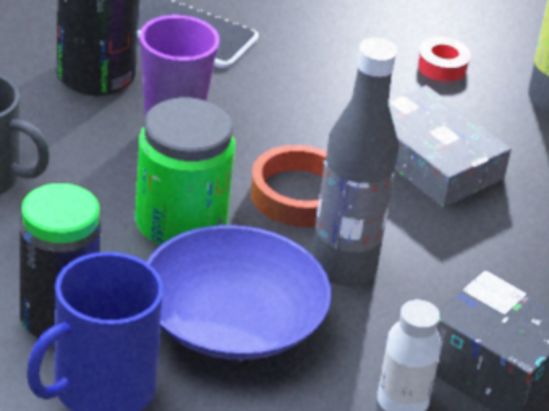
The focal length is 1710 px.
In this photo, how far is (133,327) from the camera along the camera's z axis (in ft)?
4.26

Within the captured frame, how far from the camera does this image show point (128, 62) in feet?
5.50

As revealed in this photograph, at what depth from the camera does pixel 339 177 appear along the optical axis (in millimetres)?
1434

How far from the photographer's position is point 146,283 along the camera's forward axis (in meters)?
1.35

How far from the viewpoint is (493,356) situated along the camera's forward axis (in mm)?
1368

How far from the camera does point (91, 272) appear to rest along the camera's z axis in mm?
1355

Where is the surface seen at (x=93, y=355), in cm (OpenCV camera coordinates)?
(-13.7, 11.4, 131.0)

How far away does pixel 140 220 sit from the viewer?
1.52m

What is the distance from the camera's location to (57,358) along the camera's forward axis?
1343mm

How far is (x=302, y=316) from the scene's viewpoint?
1447 mm
